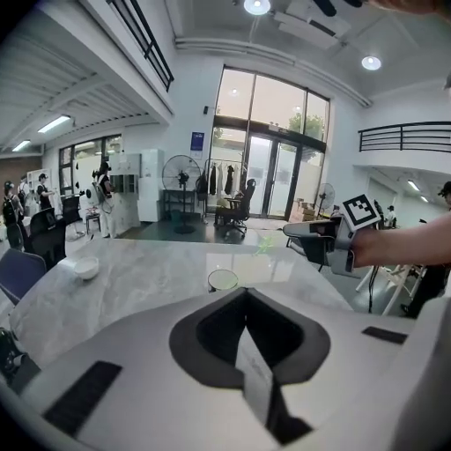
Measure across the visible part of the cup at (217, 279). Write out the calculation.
Physical span ≈ 8.0 cm
Edge pixels: (207, 281), (237, 277)
Span in the image = √((237 - 207)² + (281 - 277)²) = 30 px
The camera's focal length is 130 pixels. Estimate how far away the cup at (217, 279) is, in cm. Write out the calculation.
Distance = focal length · physical span / span in the image = 130 · 8.0 / 30 = 34.7 cm
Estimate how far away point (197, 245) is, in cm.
65.2
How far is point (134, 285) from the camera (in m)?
0.342
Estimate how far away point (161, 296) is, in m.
0.337
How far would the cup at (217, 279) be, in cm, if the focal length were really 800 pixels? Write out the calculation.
Distance = focal length · physical span / span in the image = 800 · 8.0 / 30 = 213.3 cm
